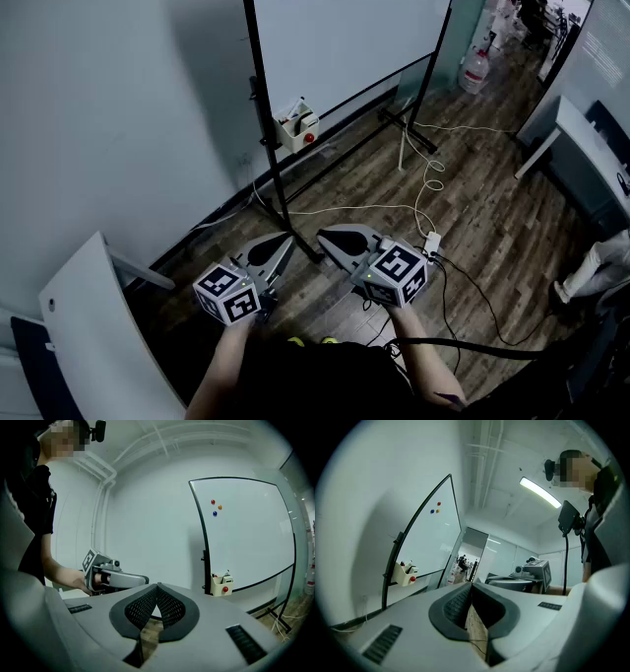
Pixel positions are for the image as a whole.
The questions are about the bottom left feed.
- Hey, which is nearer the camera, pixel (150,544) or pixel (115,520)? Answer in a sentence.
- Checking pixel (150,544) against pixel (115,520), the one with less depth is pixel (150,544).
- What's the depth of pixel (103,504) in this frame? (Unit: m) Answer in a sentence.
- The estimated depth of pixel (103,504) from the camera is 1.203 m.
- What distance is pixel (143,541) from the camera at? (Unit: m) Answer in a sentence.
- In this image, the depth of pixel (143,541) is roughly 1.051 m.
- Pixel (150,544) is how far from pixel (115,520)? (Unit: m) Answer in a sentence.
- In the real scene, pixel (115,520) and pixel (150,544) are separated by 0.925 m, point to point.
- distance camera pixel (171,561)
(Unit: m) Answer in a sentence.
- The image puts pixel (171,561) at a depth of 0.887 m.
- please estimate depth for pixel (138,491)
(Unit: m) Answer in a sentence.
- In camera coordinates, pixel (138,491) has a depth of 1.201 m.
